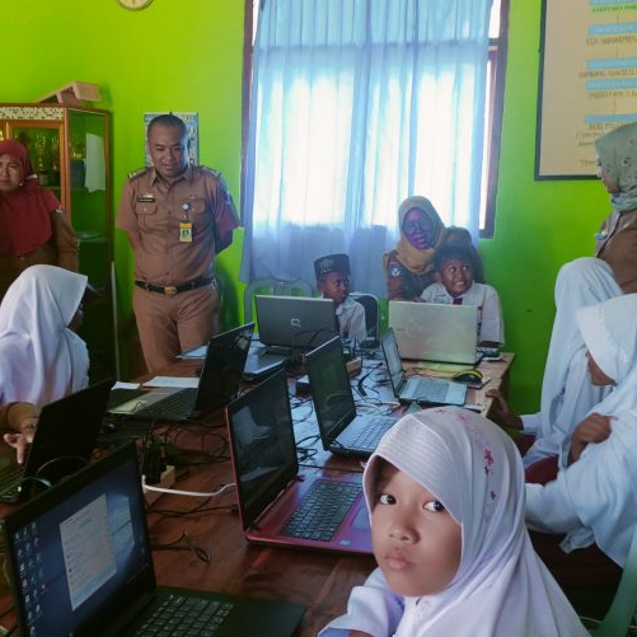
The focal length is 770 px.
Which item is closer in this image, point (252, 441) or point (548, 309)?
point (252, 441)

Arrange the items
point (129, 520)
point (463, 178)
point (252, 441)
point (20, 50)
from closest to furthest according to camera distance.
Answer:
point (129, 520)
point (252, 441)
point (463, 178)
point (20, 50)

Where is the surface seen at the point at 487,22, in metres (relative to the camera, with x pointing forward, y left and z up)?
(4.06, -0.88, 1.55)

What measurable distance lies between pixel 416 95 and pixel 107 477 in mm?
3481

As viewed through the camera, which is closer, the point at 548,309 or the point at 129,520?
the point at 129,520

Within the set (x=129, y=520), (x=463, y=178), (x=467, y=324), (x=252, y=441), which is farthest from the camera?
(x=463, y=178)

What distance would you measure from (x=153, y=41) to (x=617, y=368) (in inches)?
147

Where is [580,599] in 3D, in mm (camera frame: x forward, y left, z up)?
(1991, -683, -733)

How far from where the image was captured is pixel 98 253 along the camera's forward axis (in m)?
4.85

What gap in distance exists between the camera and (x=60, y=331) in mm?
2672

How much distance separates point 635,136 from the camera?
10.4 ft

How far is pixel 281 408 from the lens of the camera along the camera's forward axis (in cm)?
177

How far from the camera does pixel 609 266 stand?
122 inches

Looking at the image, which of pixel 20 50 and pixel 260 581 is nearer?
pixel 260 581

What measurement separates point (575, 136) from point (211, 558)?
3.37 meters

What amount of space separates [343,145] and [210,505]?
10.0ft

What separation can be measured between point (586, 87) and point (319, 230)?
161cm

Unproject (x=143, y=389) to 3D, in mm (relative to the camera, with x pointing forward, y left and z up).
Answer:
(2649, 606, -246)

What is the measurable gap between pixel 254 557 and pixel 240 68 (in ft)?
12.2

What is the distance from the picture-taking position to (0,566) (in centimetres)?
136

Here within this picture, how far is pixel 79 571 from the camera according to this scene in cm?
106

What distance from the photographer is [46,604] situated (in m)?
0.98

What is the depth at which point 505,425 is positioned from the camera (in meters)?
2.88
